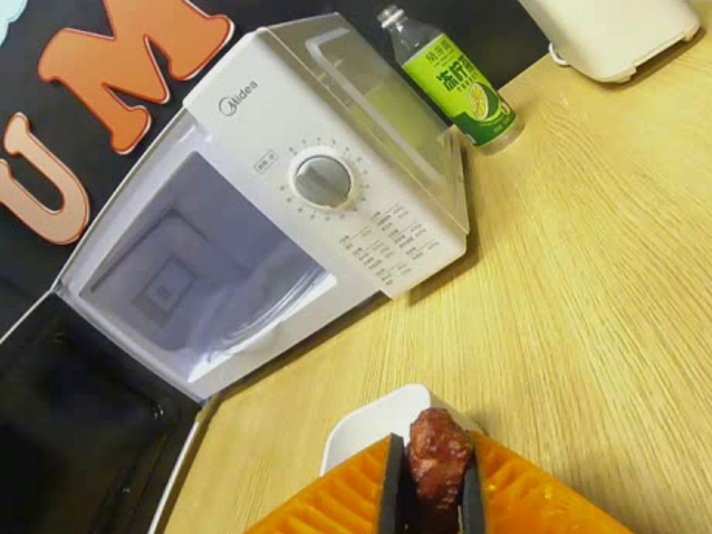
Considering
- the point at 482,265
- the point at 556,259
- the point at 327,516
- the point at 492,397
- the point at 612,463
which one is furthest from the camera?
the point at 482,265

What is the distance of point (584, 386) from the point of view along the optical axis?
0.205 meters

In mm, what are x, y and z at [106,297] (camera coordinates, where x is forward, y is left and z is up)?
(515, 289, -46)

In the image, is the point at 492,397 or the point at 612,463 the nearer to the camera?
the point at 612,463

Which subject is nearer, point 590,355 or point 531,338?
point 590,355

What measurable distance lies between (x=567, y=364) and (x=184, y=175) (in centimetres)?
33.6

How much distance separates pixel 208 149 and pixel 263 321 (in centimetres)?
22.1

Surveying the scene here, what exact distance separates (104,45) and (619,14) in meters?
0.791

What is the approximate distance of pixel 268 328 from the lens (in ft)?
1.602

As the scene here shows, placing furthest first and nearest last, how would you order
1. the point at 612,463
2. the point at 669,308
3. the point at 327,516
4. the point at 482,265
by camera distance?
the point at 482,265 > the point at 669,308 > the point at 612,463 > the point at 327,516

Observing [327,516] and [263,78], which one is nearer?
[327,516]

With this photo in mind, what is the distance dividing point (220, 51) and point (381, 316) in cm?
55.3

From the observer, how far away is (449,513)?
0.379ft

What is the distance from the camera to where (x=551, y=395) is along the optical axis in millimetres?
216

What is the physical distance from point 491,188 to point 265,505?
36.2 centimetres

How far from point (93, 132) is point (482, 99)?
71.6 cm

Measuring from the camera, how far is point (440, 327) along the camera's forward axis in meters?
0.338

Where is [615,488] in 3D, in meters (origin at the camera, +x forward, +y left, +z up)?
(0.151, -0.093, -0.099)

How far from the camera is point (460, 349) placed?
0.302 meters

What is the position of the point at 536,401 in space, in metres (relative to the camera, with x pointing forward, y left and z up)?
(0.222, -0.085, -0.077)

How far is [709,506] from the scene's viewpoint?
0.373 feet

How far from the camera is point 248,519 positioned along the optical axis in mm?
321

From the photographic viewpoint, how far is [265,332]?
0.492 meters
